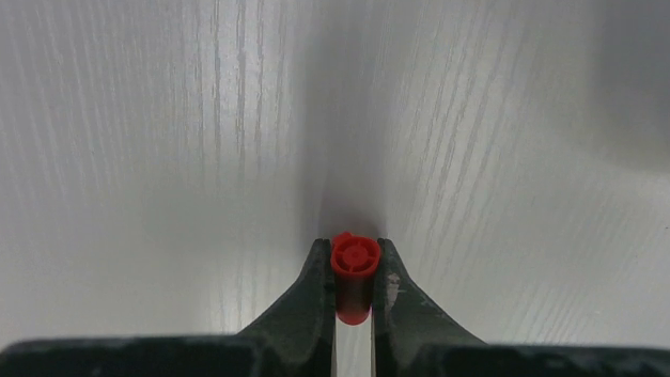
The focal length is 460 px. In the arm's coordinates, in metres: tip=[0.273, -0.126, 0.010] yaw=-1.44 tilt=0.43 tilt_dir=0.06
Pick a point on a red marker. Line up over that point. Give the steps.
Red marker: at (357, 249)
Where the gripper would land: (357, 245)
Error right in the picture ≈ -0.001 m
Error up in the picture ≈ 0.011 m
Picture right, in the arm's axes = (cos(yaw), sin(yaw)) = (cos(-1.44), sin(-1.44)) = (0.130, -0.991)
Picture up, in the arm's axes = (-sin(yaw), cos(yaw)) = (0.991, 0.130)
Move = error right × picture right + error up × picture up = -0.001 × (0.130, -0.991) + 0.011 × (0.991, 0.130) = (0.011, 0.002) m
New position = tip + move = (0.273, -0.126) + (0.011, 0.002) = (0.284, -0.124) m
Length of the move = √(0.011² + 0.002²) = 0.011 m
Lined up to begin with (within 0.02 m)? 0.011 < 0.02, so yes
